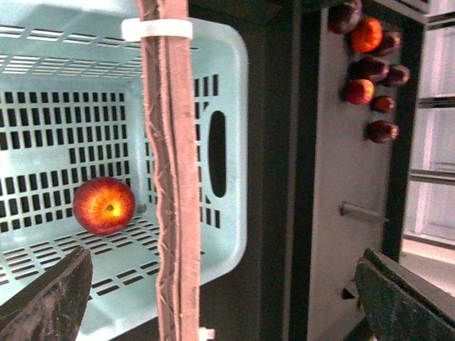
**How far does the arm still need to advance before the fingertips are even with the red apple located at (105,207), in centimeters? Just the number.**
27.6

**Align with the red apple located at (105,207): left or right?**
left

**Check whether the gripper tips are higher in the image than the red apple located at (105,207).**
no

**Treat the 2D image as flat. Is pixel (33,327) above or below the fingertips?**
below

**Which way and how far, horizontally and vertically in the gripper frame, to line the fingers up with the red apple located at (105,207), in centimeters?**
left by 12.2; down by 16.3

